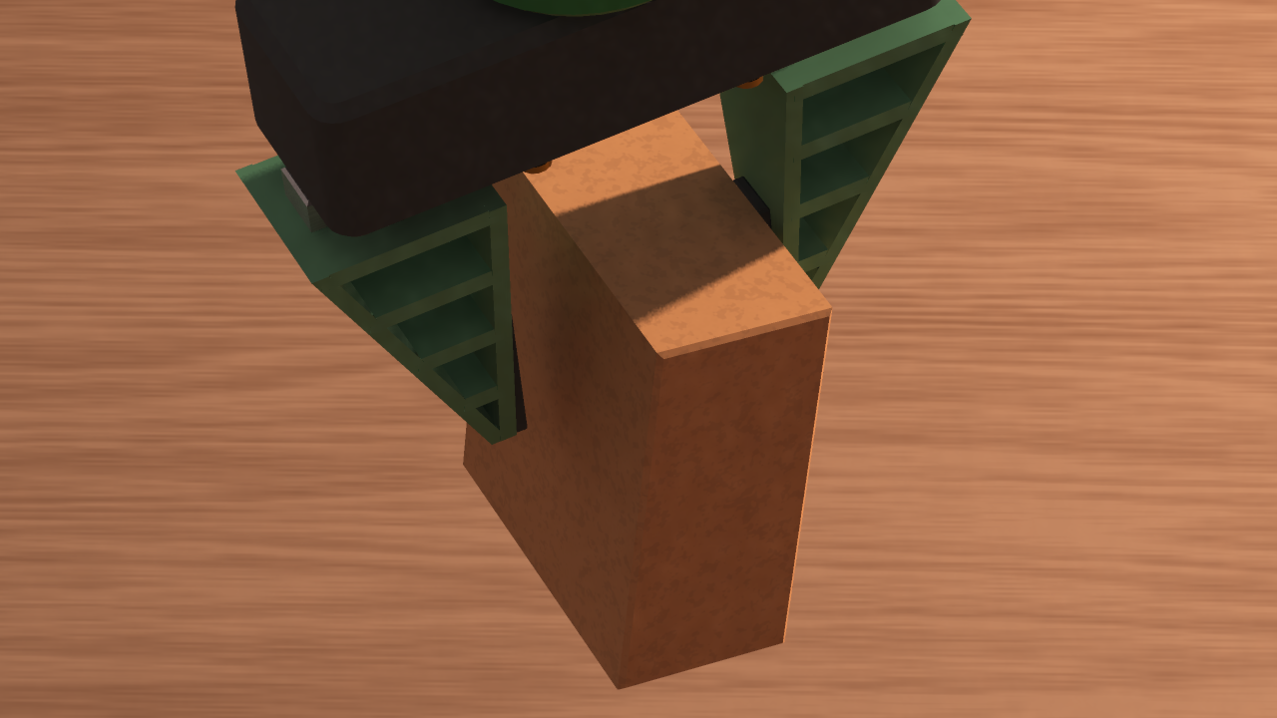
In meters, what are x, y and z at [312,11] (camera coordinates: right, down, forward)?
(-0.045, -0.048, 0.735)

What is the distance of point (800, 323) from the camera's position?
771 mm

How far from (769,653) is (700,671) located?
0.01 metres

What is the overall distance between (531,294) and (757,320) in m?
0.04

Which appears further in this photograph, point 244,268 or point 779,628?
point 244,268

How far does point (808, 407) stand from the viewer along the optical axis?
2.572ft

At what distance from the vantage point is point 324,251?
2.448 ft

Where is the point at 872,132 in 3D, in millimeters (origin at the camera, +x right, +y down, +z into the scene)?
(35, -34, 787)

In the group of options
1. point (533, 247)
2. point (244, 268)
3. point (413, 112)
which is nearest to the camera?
point (413, 112)

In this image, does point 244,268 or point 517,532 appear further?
point 244,268

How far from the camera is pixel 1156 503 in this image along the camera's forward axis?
3.266 ft

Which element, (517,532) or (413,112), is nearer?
(413,112)

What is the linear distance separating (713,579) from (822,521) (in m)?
0.20

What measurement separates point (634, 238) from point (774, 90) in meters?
0.03

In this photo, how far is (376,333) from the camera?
0.76 m

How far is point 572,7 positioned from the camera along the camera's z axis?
725 mm

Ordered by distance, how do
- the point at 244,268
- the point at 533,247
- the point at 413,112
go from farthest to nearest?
the point at 244,268, the point at 533,247, the point at 413,112

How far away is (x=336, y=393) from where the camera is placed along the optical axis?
101.1cm

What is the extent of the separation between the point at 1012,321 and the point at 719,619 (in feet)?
0.76

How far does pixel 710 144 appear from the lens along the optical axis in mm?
1051

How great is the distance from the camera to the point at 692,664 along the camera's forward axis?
809 mm

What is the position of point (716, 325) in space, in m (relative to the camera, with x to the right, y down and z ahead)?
(0.011, -0.005, 0.768)

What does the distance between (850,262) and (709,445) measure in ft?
0.84
